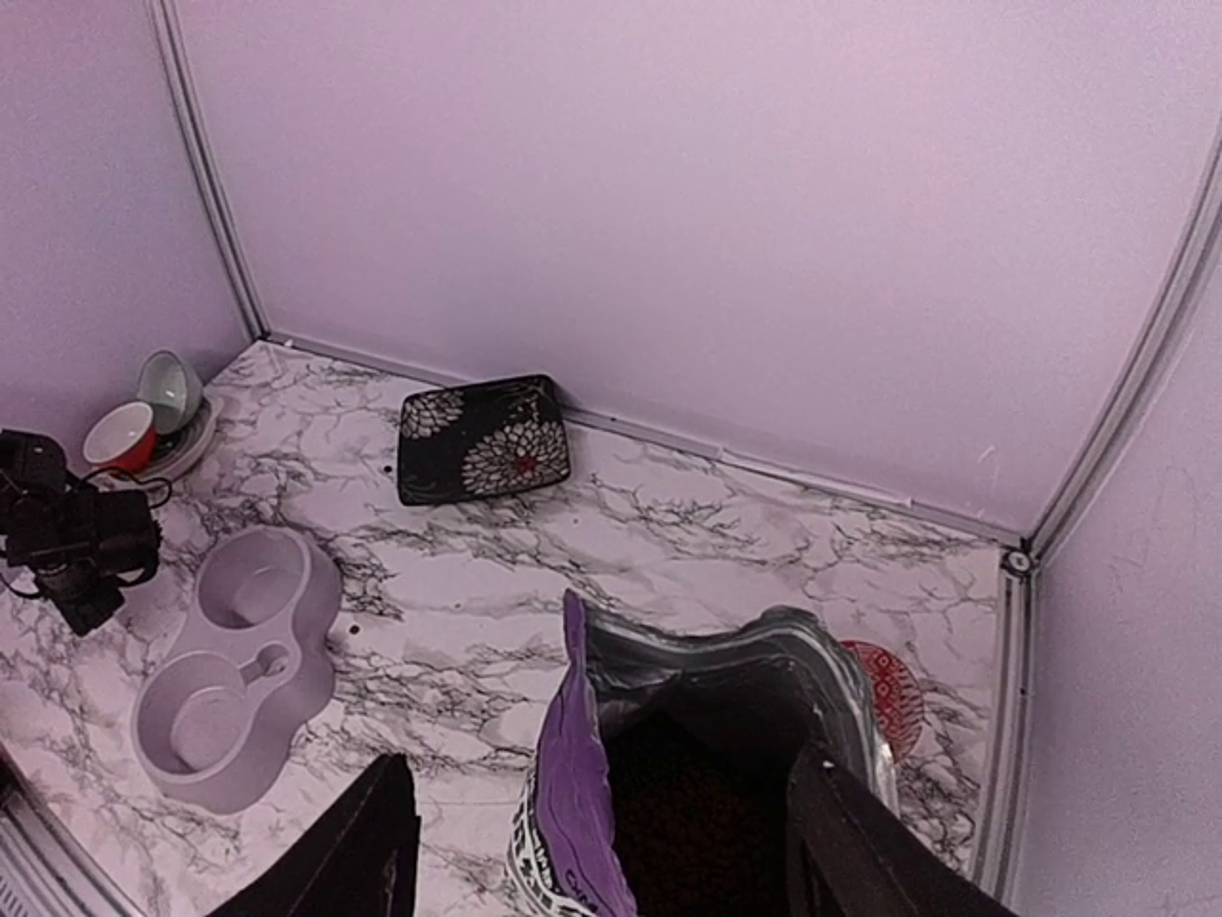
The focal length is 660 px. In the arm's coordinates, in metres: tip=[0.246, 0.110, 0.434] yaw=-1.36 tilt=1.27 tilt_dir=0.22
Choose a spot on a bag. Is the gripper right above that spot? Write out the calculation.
Bag: pixel (728, 705)
Going straight down, the gripper lands at: (609, 891)
Gap right in the picture ≈ 0.059 m
Gap up in the picture ≈ 0.105 m
Picture right, in the arm's axes = (cos(yaw), sin(yaw)) = (cos(-1.36), sin(-1.36)) = (0.209, -0.978)
Picture up, in the arm's axes = (-sin(yaw), cos(yaw)) = (0.978, 0.209)
Move = gap right × picture right + gap up × picture up = 0.059 × (0.209, -0.978) + 0.105 × (0.978, 0.209) = (0.115, -0.036) m
Target = tip + move = (0.246, 0.110) + (0.115, -0.036) = (0.361, 0.074) m
Distance to move = √(0.115² + (-0.036)²) = 0.121 m
Lined up (within 0.02 m)? 0.121 ≥ 0.02, so no
